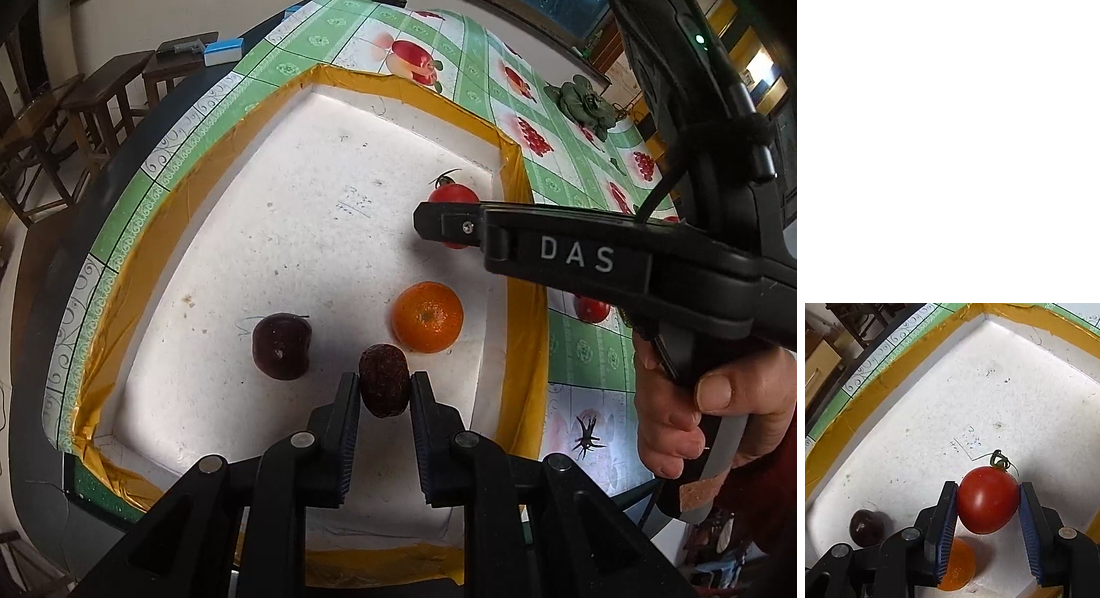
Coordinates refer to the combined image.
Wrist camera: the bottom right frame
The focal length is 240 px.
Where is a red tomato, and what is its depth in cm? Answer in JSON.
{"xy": [988, 500], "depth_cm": 10.3}
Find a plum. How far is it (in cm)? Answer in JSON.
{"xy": [867, 527], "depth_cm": 14.6}
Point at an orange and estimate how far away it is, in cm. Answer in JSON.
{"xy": [959, 566], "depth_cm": 11.8}
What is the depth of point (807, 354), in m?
1.163
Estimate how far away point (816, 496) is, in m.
0.184
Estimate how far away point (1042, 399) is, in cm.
17.9
